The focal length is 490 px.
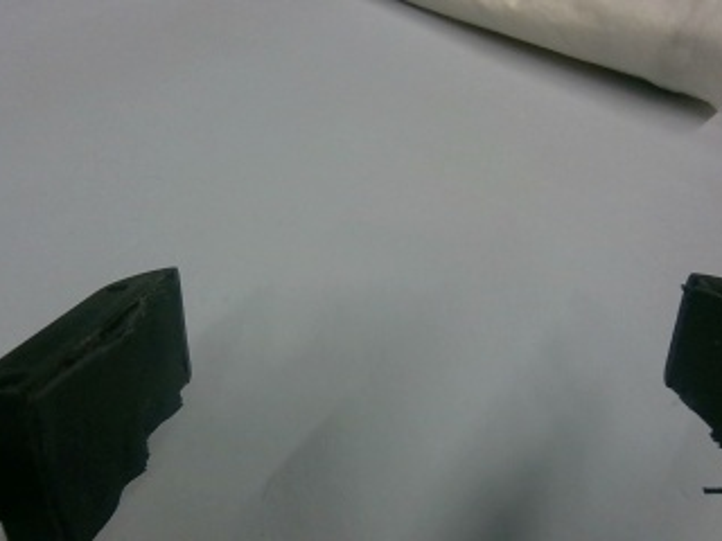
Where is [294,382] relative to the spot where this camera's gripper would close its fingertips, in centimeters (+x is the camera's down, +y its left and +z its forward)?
(2.3, 3.2, 2.1)

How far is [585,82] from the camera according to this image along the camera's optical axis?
22.5 centimetres

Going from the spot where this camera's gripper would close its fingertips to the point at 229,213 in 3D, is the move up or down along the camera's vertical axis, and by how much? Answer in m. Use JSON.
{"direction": "up", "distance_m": 0.028}

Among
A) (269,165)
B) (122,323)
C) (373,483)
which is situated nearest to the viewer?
(122,323)

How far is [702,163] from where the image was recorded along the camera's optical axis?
0.191 metres

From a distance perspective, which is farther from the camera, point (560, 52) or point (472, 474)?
point (560, 52)

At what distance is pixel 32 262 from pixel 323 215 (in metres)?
0.094

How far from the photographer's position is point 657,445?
123 millimetres

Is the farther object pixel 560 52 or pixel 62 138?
pixel 560 52

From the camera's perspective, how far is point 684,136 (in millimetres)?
202

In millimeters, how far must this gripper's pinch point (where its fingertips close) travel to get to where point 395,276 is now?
43

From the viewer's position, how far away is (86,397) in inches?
2.48

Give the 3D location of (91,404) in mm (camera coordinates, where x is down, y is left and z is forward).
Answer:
(17, 34, 64)

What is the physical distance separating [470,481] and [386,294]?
5.8cm

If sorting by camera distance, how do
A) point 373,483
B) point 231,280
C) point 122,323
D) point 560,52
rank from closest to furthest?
point 122,323 → point 373,483 → point 231,280 → point 560,52

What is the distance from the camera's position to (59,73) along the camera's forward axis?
22.6 centimetres

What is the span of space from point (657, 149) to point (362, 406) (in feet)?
0.536

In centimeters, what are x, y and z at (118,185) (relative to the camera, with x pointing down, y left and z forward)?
(-3.1, 8.8, 18.1)

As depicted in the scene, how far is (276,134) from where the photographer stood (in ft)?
0.651

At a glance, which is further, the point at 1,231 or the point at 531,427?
the point at 1,231

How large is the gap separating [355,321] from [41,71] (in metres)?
0.196

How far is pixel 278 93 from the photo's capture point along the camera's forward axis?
0.216m

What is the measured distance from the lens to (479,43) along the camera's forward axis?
0.801 feet

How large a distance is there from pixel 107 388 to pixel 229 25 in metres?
0.236

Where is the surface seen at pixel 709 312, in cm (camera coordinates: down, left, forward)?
(0.7, -5.7, 7.6)

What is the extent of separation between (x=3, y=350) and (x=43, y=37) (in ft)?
0.595

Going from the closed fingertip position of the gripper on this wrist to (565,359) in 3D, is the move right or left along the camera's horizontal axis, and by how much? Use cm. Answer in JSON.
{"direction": "right", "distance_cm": 4.4}
